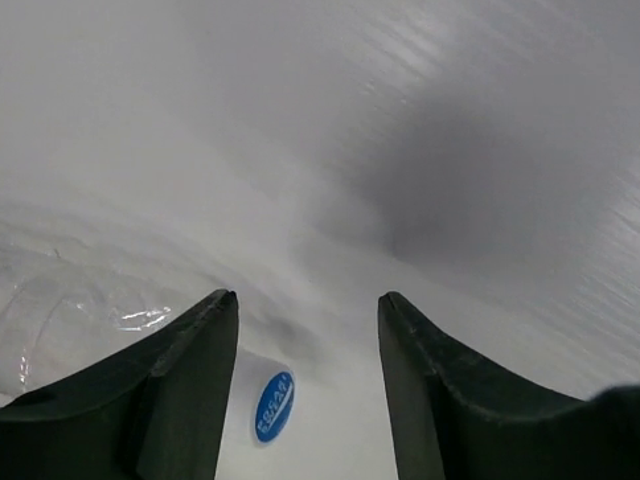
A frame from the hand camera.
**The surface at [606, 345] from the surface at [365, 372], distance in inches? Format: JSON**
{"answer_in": 3.3}

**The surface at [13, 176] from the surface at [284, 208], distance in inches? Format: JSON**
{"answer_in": 6.0}

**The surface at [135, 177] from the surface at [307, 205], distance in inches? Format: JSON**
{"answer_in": 3.0}

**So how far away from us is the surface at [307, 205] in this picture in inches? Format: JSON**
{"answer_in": 6.5}

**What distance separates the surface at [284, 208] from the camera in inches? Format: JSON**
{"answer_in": 6.7}

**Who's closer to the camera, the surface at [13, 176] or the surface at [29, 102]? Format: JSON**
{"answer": "surface at [29, 102]"}

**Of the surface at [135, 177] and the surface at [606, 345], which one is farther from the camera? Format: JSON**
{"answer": "surface at [135, 177]"}

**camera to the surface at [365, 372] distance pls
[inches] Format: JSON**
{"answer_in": 7.6}

